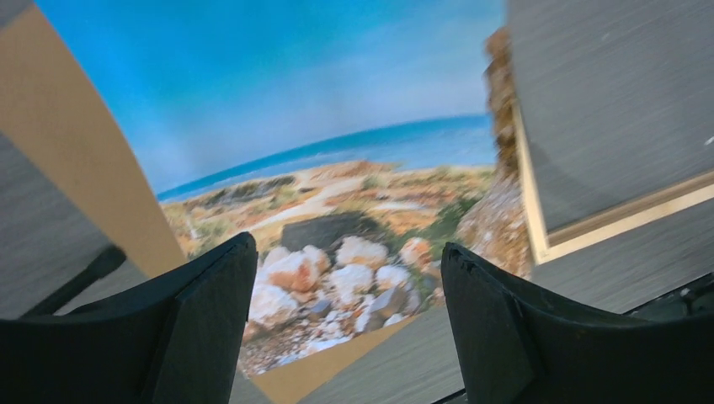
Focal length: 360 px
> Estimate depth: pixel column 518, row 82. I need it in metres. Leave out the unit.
0.334
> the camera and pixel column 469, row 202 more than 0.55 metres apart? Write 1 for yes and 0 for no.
0
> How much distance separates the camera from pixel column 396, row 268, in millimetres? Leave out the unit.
359
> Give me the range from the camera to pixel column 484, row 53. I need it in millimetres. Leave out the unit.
324
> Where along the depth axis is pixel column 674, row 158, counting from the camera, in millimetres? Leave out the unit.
372
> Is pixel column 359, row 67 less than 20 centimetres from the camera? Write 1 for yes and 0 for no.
0
